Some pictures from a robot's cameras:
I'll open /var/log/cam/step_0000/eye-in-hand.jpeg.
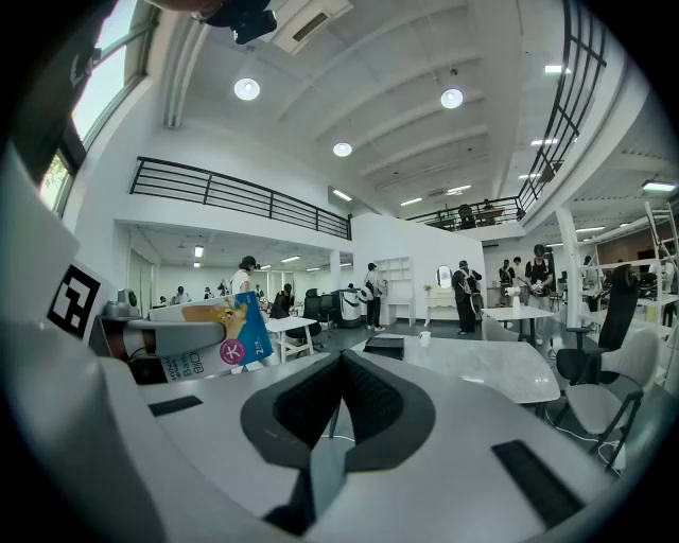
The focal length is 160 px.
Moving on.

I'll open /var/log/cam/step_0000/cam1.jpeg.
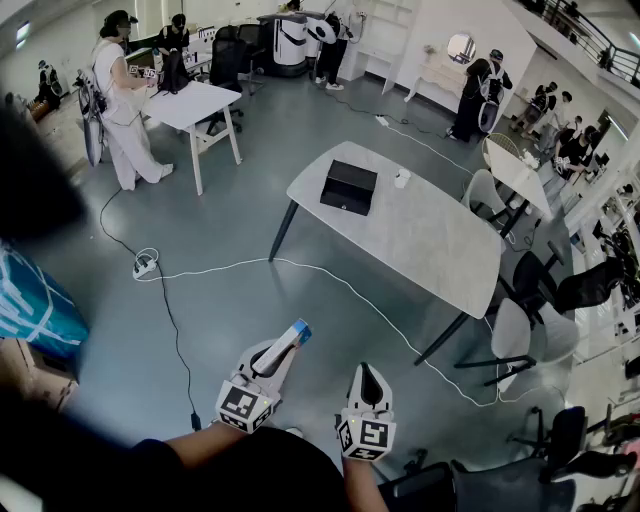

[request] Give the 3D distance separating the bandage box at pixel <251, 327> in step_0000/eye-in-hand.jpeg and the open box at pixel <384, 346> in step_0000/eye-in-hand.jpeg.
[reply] 94 centimetres.
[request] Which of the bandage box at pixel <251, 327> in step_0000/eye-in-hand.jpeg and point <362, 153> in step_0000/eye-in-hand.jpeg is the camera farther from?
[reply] Point <362, 153> in step_0000/eye-in-hand.jpeg.
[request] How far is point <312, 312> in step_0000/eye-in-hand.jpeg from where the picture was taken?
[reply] 273 centimetres.
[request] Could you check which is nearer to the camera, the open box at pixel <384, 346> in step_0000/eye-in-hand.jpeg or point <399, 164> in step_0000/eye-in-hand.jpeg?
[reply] The open box at pixel <384, 346> in step_0000/eye-in-hand.jpeg.
